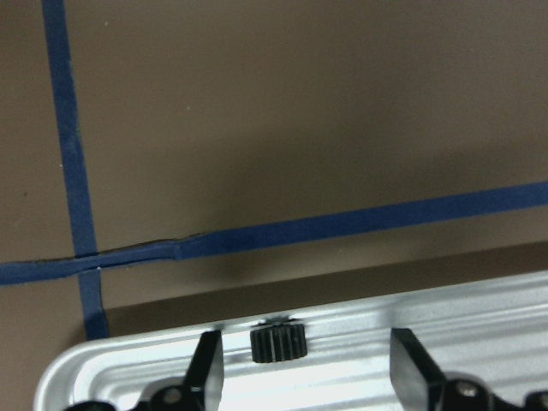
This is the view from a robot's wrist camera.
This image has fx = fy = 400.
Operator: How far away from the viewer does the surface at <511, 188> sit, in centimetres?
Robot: 16.8
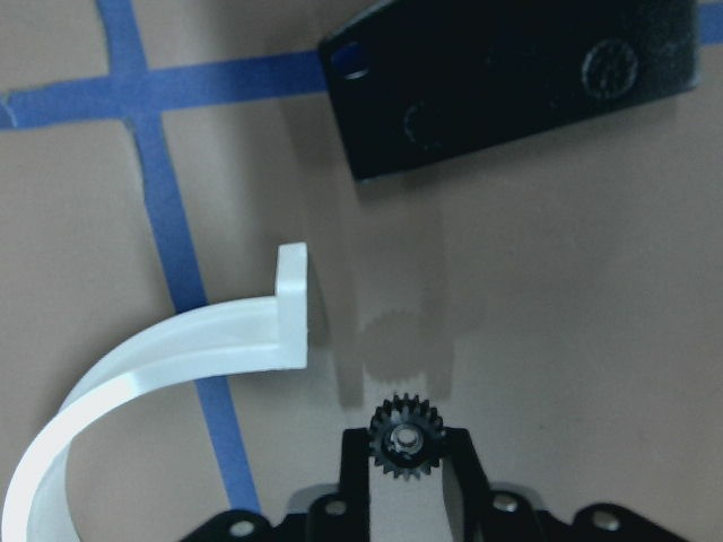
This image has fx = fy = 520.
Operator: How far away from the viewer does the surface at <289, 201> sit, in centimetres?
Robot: 14.5
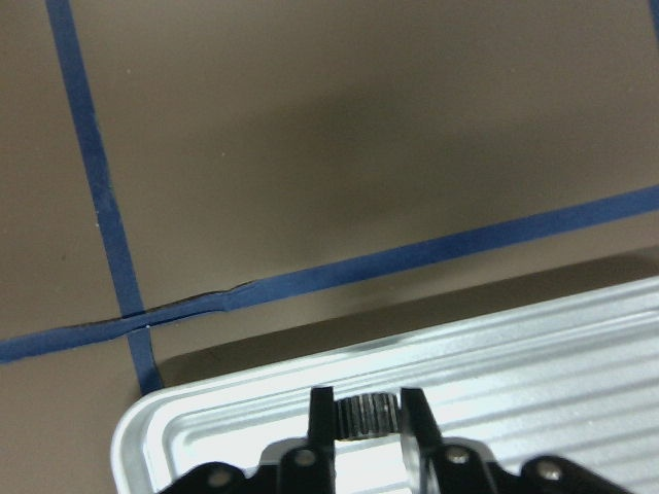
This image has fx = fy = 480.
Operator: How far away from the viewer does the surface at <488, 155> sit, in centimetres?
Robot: 19.9
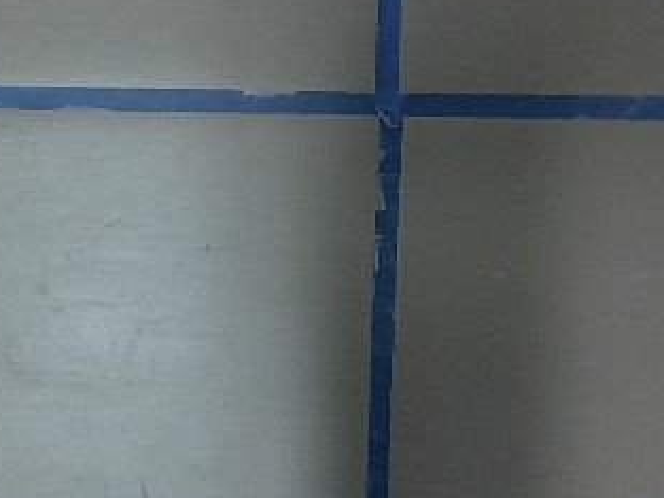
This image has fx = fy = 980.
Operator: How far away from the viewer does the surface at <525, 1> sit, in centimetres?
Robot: 42.2
